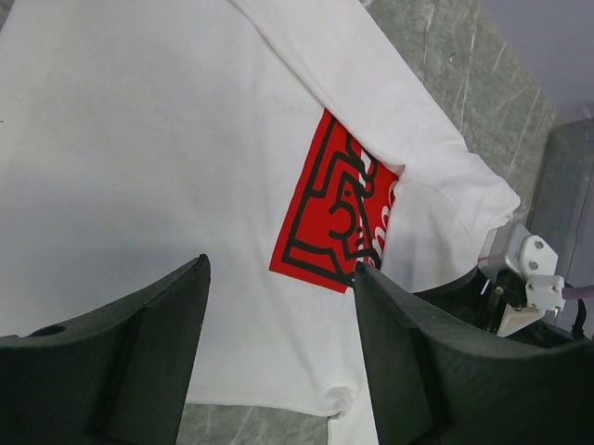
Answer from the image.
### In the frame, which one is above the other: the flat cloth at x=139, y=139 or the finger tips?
the flat cloth at x=139, y=139

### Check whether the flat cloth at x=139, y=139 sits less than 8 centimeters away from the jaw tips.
no

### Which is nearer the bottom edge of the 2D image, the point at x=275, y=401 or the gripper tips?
the point at x=275, y=401

